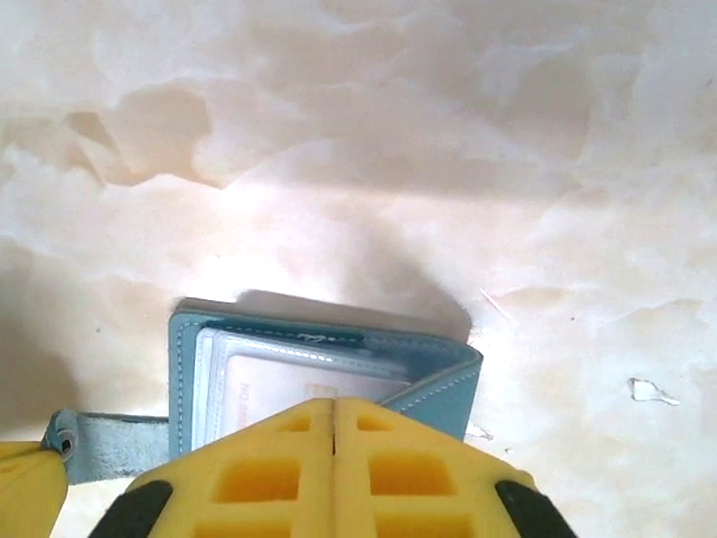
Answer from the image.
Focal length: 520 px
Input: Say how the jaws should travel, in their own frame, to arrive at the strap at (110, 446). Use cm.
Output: That's 7.1 centimeters left, 6.1 centimeters down and 4.8 centimeters forward.
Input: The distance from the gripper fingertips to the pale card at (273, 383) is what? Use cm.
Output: The fingertips are 6.1 centimeters from the pale card at (273, 383).
